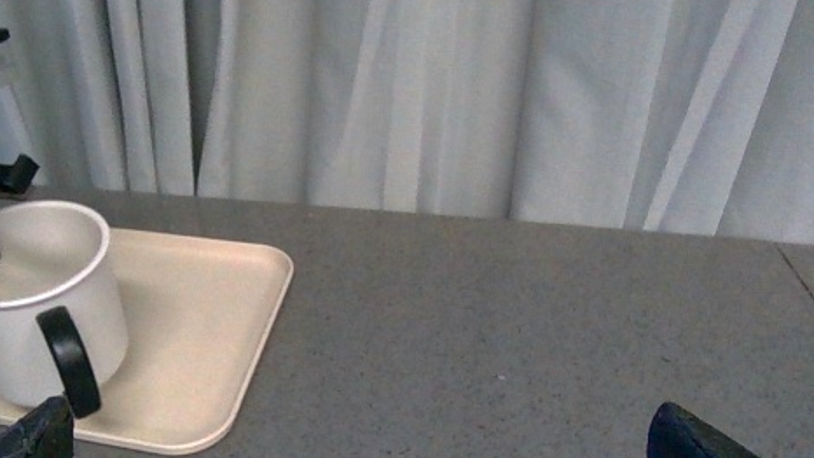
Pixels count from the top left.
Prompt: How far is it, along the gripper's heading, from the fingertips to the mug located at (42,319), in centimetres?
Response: 22.8 centimetres ahead.

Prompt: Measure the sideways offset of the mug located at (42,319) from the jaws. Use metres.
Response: Approximately 0.148 metres left.

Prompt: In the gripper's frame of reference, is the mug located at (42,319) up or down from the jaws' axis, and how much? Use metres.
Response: It's 0.139 metres down in the gripper's frame.

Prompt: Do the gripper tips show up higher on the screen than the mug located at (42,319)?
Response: No.

